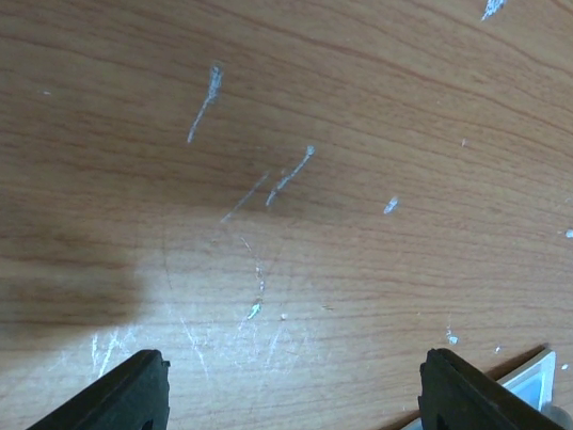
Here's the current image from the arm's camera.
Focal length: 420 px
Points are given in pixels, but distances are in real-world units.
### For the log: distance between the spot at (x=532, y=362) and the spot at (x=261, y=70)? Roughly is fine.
183 mm

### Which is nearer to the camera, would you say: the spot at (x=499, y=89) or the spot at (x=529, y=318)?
the spot at (x=499, y=89)

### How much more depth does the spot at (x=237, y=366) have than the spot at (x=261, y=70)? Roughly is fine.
21 mm

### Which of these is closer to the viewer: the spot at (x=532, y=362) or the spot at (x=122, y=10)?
the spot at (x=122, y=10)

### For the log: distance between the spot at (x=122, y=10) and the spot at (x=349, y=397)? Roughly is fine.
139 mm

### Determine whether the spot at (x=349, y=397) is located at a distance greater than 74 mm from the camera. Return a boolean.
true

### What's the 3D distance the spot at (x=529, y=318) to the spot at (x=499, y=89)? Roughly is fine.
108 mm

